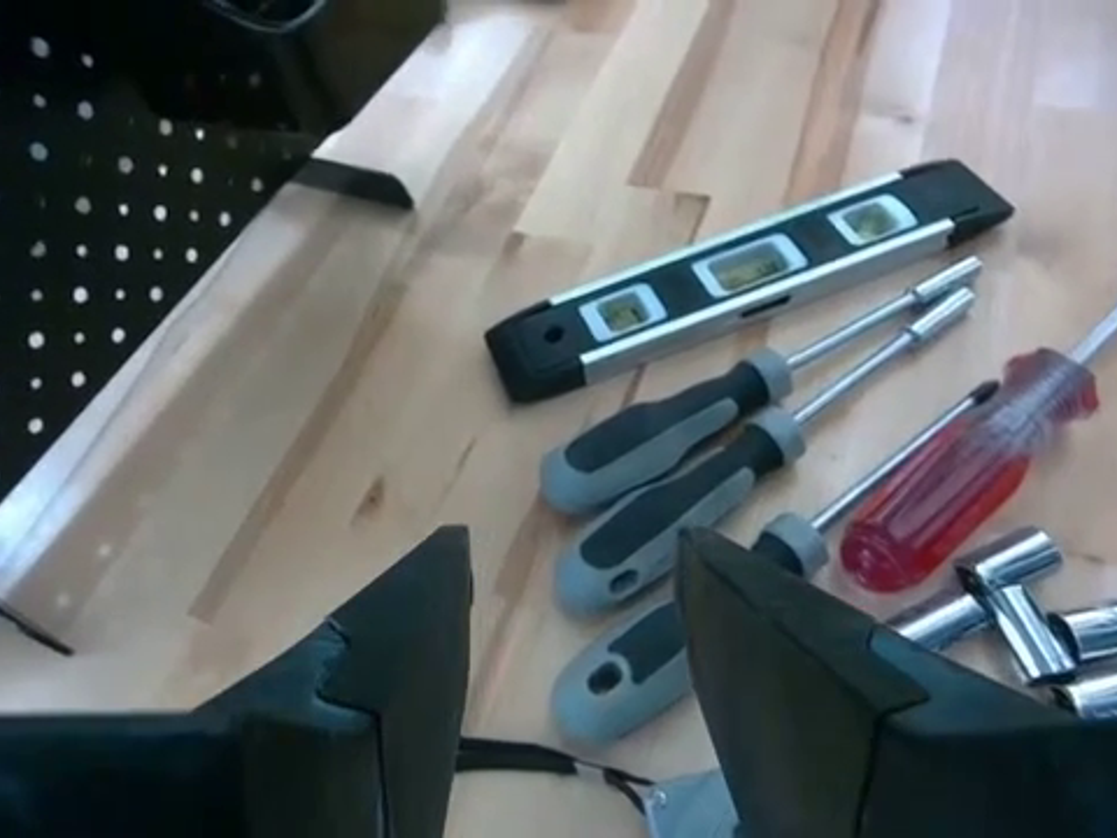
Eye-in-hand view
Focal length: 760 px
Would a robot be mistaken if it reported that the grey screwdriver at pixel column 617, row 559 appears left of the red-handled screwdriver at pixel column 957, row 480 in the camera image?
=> no
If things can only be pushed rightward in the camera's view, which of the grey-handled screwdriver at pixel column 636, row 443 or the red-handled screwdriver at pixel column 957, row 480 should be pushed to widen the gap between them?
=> the red-handled screwdriver
